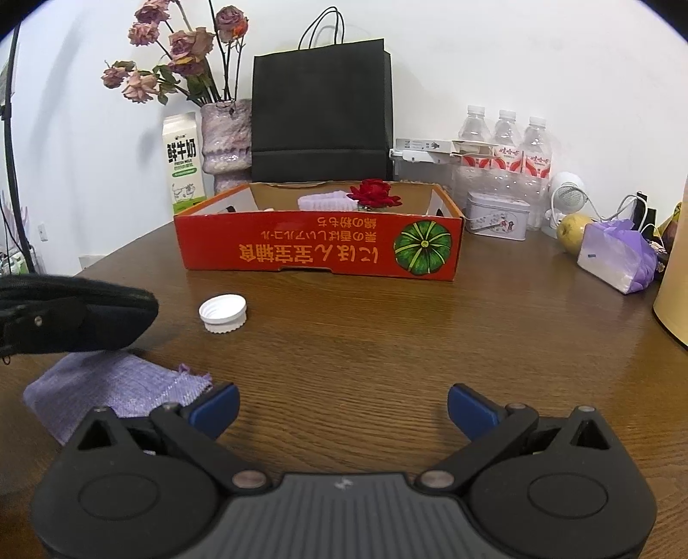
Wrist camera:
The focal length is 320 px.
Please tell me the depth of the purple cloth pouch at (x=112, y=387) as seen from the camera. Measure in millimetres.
It's 176 millimetres away.
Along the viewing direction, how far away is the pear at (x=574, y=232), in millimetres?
Estimated at 386 millimetres.
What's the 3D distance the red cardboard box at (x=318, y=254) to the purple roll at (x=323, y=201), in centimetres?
Around 14.7 centimetres, point to point.
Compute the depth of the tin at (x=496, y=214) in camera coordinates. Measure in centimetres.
Depth: 45.0 centimetres.
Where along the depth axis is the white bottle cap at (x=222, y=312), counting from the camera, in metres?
The depth is 0.247 metres.
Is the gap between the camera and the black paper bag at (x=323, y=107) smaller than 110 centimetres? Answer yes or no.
Yes
